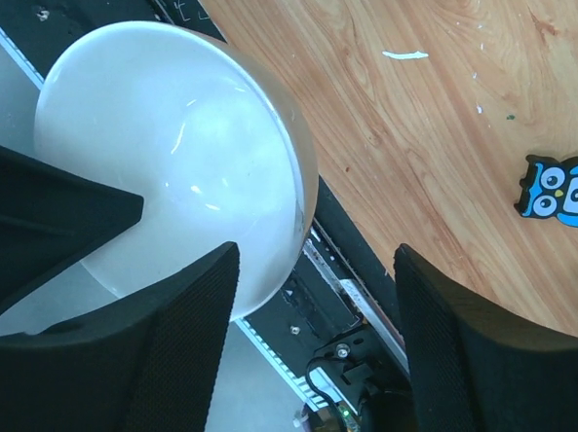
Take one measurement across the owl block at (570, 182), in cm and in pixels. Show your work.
Real size ≈ 5.3 cm
Edges: (563, 223), (576, 156)
Size in the image = √((576 - 563)² + (223 - 156)²) = 68 px
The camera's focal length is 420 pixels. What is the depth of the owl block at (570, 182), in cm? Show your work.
Distance from the camera = focal length · real size / size in the image = 420 · 5.3 / 68 = 32.7 cm
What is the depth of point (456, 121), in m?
0.330
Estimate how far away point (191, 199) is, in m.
0.204
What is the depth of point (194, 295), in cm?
10.0
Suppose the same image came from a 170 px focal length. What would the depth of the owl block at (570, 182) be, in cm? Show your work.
Distance from the camera = focal length · real size / size in the image = 170 · 5.3 / 68 = 13.2 cm
